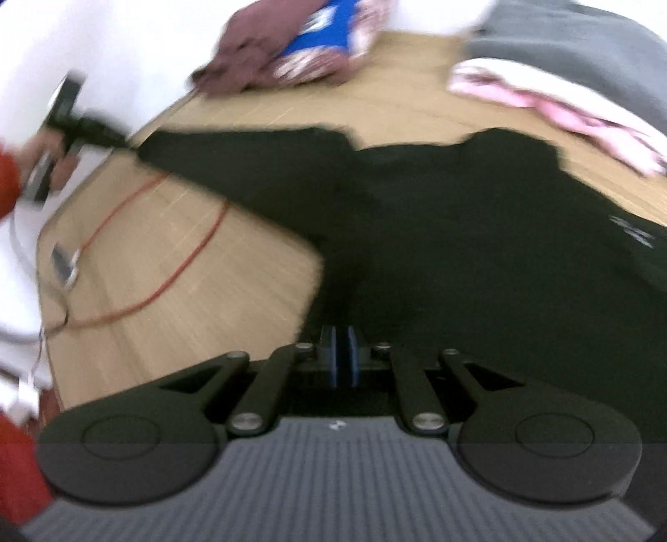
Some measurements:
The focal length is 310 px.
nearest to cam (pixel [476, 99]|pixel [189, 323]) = pixel [189, 323]
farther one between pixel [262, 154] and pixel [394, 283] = pixel [262, 154]
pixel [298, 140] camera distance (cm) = 33.1
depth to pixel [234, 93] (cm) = 52.2
